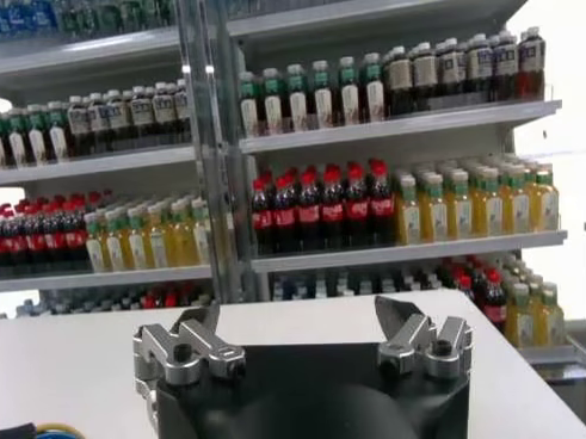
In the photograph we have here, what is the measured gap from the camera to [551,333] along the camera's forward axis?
107.8 cm

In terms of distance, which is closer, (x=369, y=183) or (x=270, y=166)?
(x=369, y=183)

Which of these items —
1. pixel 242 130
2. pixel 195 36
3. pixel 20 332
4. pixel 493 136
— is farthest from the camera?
pixel 493 136

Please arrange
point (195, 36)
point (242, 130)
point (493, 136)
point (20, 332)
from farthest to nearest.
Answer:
point (493, 136) > point (242, 130) > point (195, 36) > point (20, 332)

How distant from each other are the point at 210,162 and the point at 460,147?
88.0 centimetres

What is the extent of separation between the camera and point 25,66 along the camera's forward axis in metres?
1.222

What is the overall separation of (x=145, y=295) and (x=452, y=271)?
41.10 inches

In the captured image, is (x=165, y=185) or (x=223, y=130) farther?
(x=165, y=185)

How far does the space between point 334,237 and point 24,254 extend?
1014 mm

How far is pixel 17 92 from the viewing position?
1.519 metres

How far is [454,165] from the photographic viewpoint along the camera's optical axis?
49.23 inches

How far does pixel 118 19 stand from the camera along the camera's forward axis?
120.0 cm

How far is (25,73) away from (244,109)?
2.519 feet

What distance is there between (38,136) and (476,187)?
4.377 feet

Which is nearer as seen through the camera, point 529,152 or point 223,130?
point 223,130

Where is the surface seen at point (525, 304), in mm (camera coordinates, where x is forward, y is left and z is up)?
(1084, -640, -235)

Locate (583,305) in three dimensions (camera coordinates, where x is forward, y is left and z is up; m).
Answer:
(1.470, -1.083, -0.323)

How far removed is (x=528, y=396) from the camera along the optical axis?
36.1cm

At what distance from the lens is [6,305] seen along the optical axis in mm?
2038

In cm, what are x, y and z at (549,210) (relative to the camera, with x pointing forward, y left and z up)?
(106.4, -69.1, 2.4)

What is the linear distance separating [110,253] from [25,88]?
0.797 metres

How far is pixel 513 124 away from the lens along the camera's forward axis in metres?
1.328

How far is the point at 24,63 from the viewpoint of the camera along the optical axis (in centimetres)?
122.0
